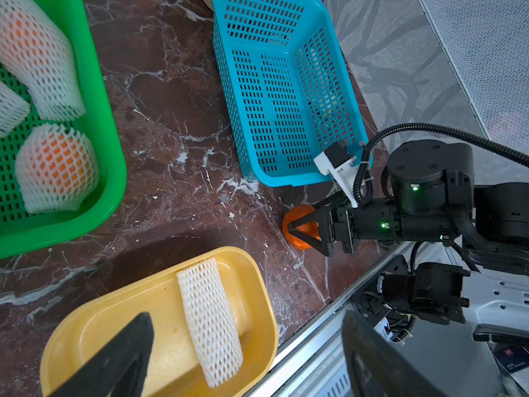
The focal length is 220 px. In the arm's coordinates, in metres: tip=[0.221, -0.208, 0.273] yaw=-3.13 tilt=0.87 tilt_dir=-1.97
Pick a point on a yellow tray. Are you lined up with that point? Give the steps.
Yellow tray: at (96, 321)
Spot straight below the gripper: (169, 288)
Error right in the picture ≈ -0.081 m
Error up in the picture ≈ -0.034 m
Picture right, in the arm's axes = (cos(yaw), sin(yaw)) = (cos(-3.13), sin(-3.13)) = (-1.000, -0.012)
Picture up, in the arm's axes = (-sin(yaw), cos(yaw)) = (0.012, -1.000)
Move = error right × picture right + error up × picture up = -0.081 × (-1.000, -0.012) + (-0.034) × (0.012, -1.000) = (0.081, 0.035) m
Goal = tip + move = (0.221, -0.208) + (0.081, 0.035) = (0.302, -0.173) m
Distance to move = √(0.081² + 0.035²) = 0.088 m
Lined up (within 0.02 m)? 0.088 ≥ 0.02, so no
